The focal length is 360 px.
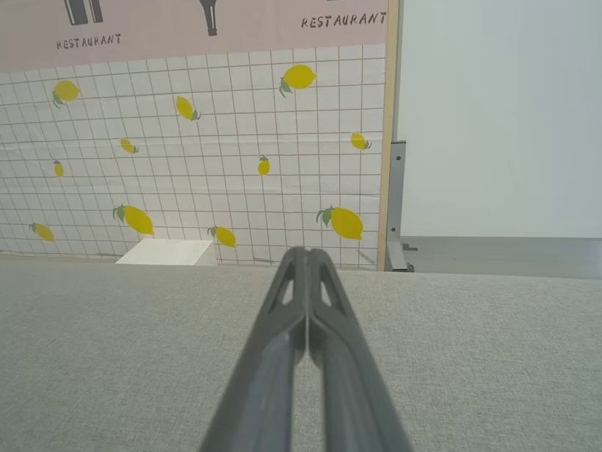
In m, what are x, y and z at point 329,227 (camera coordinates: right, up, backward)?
(0.076, -0.004, -0.939)

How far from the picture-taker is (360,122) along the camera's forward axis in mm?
818

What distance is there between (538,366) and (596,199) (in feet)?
3.118

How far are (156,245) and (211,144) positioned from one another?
33.6cm

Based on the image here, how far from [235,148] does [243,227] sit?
0.708 ft

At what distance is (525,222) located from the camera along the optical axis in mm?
1045

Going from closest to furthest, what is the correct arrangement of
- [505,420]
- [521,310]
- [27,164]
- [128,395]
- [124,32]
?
[505,420] < [128,395] < [521,310] < [124,32] < [27,164]

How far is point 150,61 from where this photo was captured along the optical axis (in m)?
0.825

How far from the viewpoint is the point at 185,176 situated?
939 mm

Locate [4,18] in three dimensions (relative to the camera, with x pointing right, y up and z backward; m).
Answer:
(-0.709, 0.497, -0.822)

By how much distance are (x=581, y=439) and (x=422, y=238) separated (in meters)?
0.908

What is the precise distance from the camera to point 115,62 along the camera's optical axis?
0.835 meters

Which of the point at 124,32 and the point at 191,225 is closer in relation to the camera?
the point at 124,32

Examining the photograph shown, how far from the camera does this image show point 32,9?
80.4cm

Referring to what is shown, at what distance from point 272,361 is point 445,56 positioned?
3.310 feet

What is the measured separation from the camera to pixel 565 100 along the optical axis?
0.900 meters

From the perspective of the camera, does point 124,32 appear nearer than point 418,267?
Yes

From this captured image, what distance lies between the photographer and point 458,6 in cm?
85.4

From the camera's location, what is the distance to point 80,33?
2.676 feet

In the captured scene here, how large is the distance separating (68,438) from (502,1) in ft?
3.595

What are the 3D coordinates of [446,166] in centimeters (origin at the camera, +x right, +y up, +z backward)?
(40.5, 16.5, -101.2)

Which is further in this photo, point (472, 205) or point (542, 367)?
point (472, 205)

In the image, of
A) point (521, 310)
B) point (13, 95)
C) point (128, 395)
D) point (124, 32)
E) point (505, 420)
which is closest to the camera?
point (505, 420)
